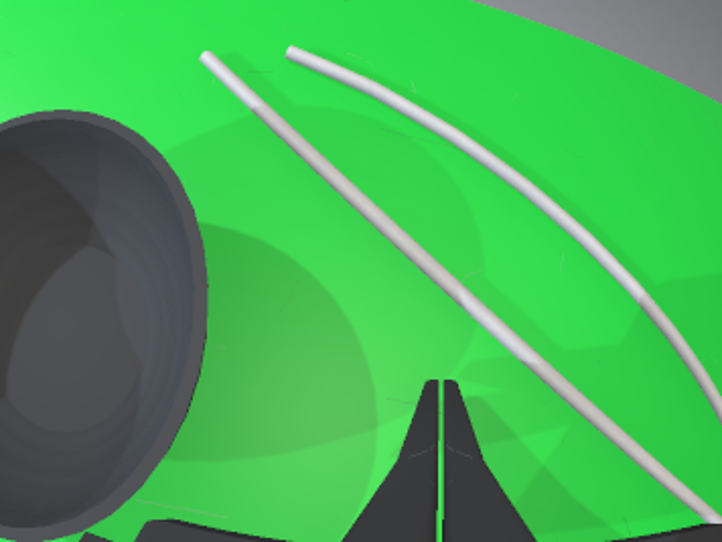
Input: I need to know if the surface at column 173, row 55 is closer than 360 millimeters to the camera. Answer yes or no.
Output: yes
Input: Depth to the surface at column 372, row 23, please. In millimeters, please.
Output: 172
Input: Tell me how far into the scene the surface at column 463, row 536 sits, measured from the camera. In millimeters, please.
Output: 63
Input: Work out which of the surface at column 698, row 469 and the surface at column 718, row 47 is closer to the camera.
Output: surface at column 698, row 469
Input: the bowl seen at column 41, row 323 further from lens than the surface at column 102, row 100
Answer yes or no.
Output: no
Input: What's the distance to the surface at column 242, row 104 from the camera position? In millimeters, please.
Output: 149
